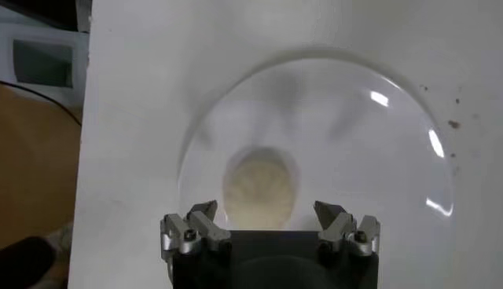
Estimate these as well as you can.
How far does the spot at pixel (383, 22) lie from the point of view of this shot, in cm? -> 31.3 cm.
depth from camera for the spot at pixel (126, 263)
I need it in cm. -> 30.4 cm.
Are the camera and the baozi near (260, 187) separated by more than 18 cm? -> Yep.
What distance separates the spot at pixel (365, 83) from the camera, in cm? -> 29.0 cm.
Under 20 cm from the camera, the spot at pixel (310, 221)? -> Nope.
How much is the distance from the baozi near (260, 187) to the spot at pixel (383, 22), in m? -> 0.248 m.
